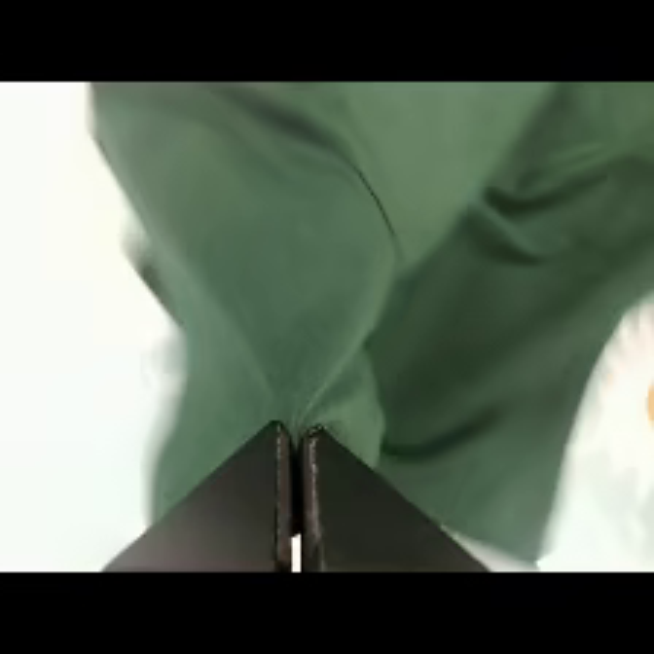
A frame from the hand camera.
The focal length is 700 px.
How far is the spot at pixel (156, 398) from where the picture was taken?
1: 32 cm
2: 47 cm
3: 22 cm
1: 32 cm
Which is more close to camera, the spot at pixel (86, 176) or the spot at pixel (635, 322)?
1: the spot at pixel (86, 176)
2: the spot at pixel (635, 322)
1: the spot at pixel (86, 176)
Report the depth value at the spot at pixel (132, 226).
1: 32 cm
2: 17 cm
1: 32 cm
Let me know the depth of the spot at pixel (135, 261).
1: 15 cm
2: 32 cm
2: 32 cm
